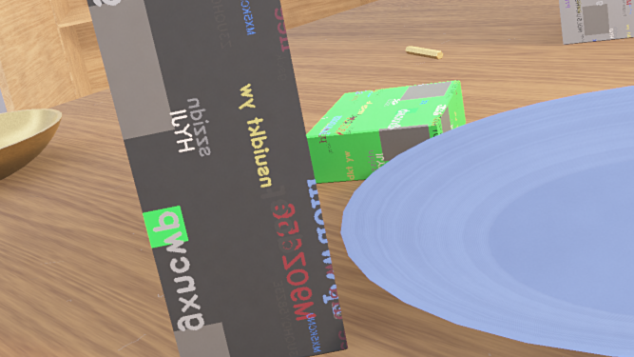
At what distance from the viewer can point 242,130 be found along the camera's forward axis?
0.863 ft

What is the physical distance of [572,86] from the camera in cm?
53.9

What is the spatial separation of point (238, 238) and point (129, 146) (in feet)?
0.145

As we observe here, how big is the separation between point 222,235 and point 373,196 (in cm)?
10.2

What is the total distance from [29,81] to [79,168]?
99.5cm

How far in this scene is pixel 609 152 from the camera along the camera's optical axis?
1.310ft

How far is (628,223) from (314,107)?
311mm

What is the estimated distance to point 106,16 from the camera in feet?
0.819

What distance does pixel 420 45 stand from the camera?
2.459ft

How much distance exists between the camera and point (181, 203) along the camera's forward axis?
0.268m

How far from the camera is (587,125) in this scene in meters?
0.417

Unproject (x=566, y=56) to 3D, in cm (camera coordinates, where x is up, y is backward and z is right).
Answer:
(8.4, -61.4, 17.2)

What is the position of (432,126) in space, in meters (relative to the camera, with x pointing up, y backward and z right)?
(0.025, -0.425, 0.056)

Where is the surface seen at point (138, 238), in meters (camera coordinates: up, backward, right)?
(-0.029, -0.426, -0.087)

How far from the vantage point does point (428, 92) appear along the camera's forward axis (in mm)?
483

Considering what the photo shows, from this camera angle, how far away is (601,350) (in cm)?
22.1

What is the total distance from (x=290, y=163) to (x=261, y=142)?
1.1 centimetres
